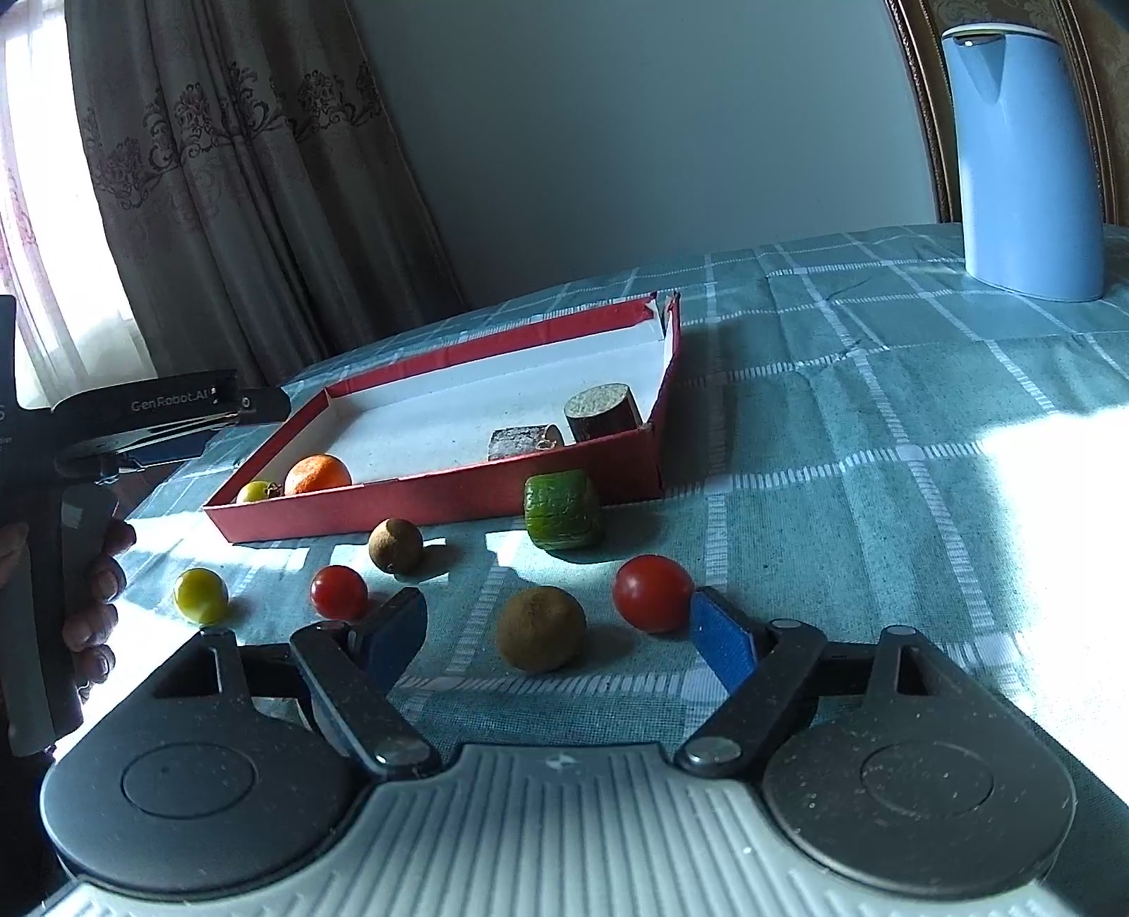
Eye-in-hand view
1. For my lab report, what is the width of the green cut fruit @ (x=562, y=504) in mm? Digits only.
30
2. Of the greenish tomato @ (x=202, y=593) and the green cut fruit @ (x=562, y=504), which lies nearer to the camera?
green cut fruit
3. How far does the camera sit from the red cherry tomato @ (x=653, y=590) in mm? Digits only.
158
